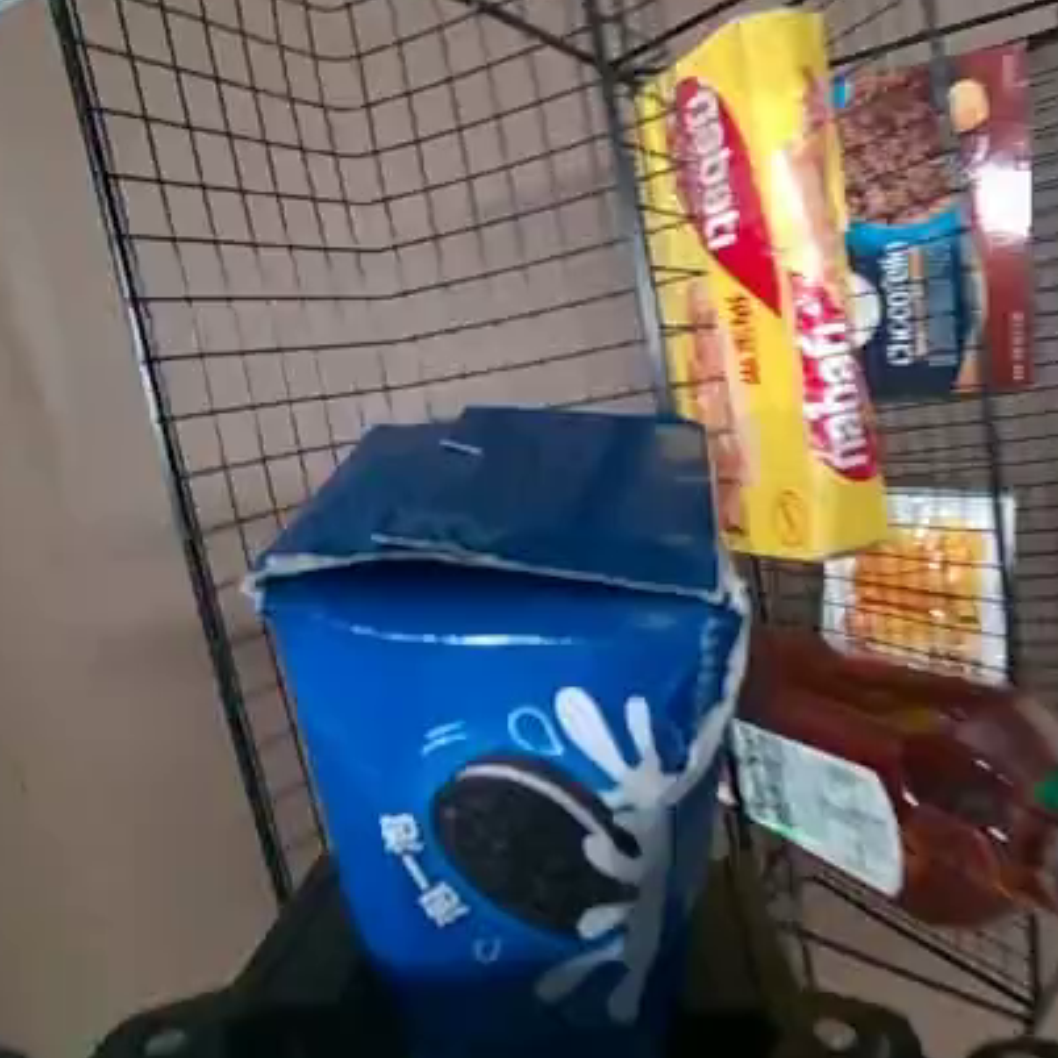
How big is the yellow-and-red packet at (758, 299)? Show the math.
Physical size ≈ 19.5 cm
Edge pixels: (723, 28), (791, 555)
Size in the image = √((791 − 723)² + (555 − 28)²) = 531 px
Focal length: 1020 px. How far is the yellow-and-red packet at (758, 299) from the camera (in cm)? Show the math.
Distance = focal length × physical size ÷ size in the image = 1020 × 19.5 ÷ 531 = 37.5 cm
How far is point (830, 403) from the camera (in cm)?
37.2
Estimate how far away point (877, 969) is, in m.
0.66
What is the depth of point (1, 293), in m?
0.85
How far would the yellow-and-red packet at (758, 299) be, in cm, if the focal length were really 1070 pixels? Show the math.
Distance = focal length × physical size ÷ size in the image = 1070 × 19.5 ÷ 531 = 39.3 cm
